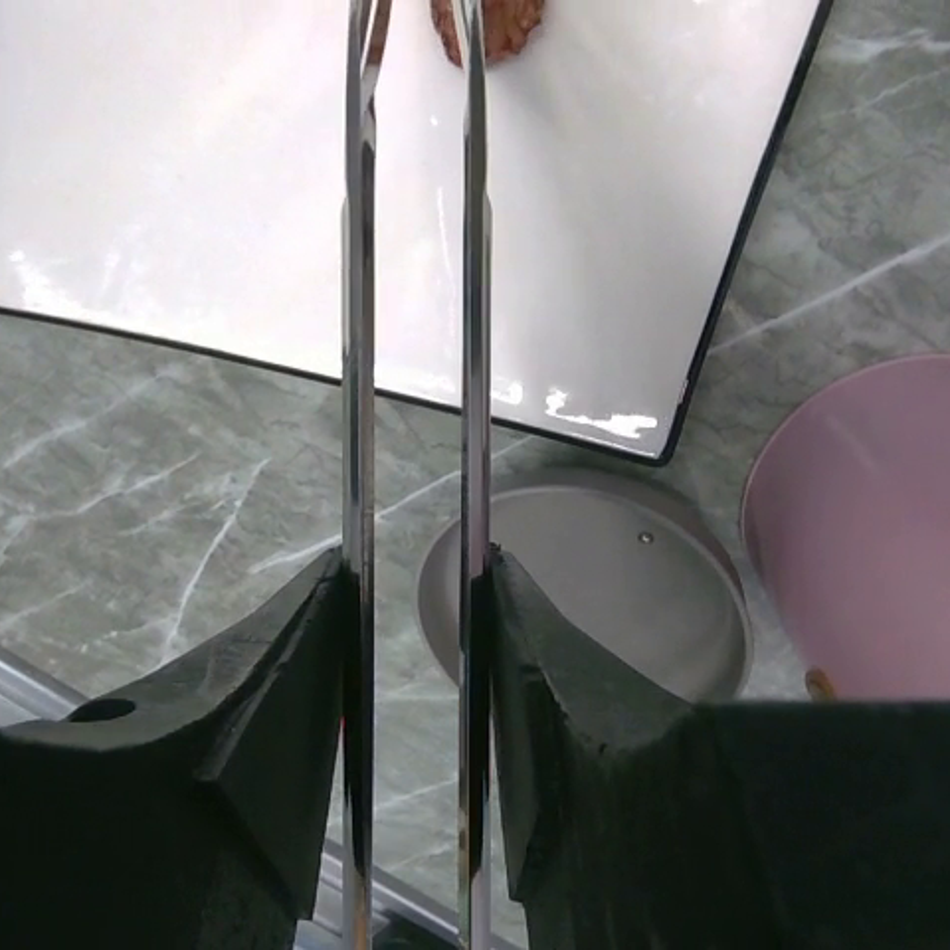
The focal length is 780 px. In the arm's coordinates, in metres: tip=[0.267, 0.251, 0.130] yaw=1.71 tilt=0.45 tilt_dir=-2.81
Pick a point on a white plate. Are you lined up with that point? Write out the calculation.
White plate: at (163, 143)
Where the gripper would land: (461, 393)
Error right in the image ≈ -0.085 m
Error up in the image ≈ 0.071 m
Image right, in the arm's axes = (cos(yaw), sin(yaw)) = (cos(1.71), sin(1.71)) = (-0.139, 0.990)
Image up, in the arm's axes = (-sin(yaw), cos(yaw)) = (-0.990, -0.139)
Move = error right × image right + error up × image up = -0.085 × (-0.139, 0.990) + 0.071 × (-0.990, -0.139) = (-0.058, -0.094) m
Goal = tip + move = (0.267, 0.251) + (-0.058, -0.094) = (0.209, 0.157) m
Distance to move = √((-0.058)² + (-0.094)²) = 0.110 m
Lined up (within 0.02 m)? 0.110 ≥ 0.02, so no
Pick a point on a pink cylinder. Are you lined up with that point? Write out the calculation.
Pink cylinder: at (850, 529)
Where the gripper would land: (461, 393)
Error right in the image ≈ 0.106 m
Error up in the image ≈ -0.020 m
Image right, in the arm's axes = (cos(yaw), sin(yaw)) = (cos(1.71), sin(1.71)) = (-0.139, 0.990)
Image up, in the arm's axes = (-sin(yaw), cos(yaw)) = (-0.990, -0.139)
Move = error right × image right + error up × image up = 0.106 × (-0.139, 0.990) + (-0.020) × (-0.990, -0.139) = (0.005, 0.108) m
Goal = tip + move = (0.267, 0.251) + (0.005, 0.108) = (0.272, 0.359) m
Distance to move = √(0.005² + 0.108²) = 0.108 m
Lined up (within 0.02 m)? 0.108 ≥ 0.02, so no
